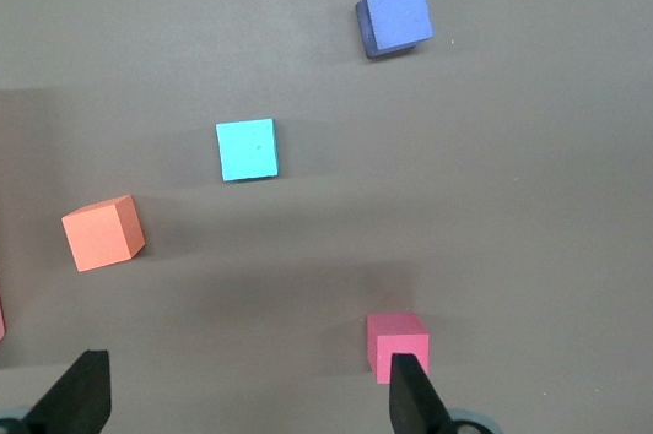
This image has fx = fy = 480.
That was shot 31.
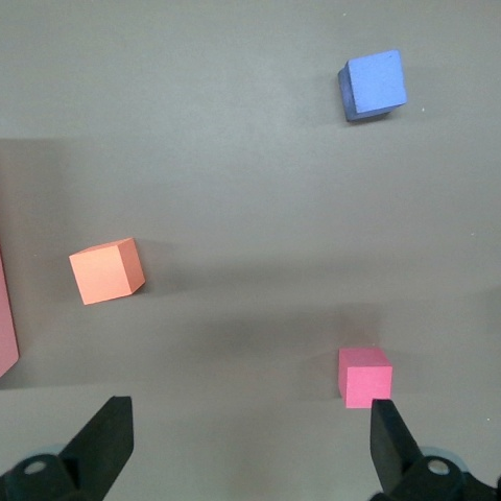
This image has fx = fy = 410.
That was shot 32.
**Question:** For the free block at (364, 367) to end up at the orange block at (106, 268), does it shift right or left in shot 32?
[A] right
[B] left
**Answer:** B

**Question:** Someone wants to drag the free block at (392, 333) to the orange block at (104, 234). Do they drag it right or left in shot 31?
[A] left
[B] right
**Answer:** A

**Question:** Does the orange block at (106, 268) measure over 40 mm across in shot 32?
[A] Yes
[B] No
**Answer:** A

